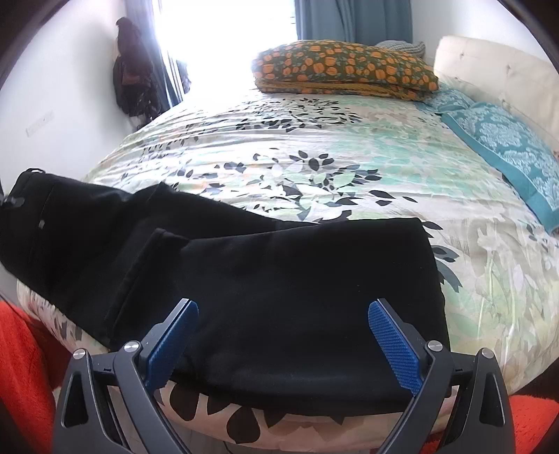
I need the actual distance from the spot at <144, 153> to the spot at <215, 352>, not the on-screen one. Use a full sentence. The distance from the spot at <144, 153> to the spot at <215, 352> is 651 mm.
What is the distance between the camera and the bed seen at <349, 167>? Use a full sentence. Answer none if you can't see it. The distance from the camera to the bed seen at <349, 167> comes out to 352 mm.
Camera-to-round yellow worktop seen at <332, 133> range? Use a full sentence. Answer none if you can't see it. none
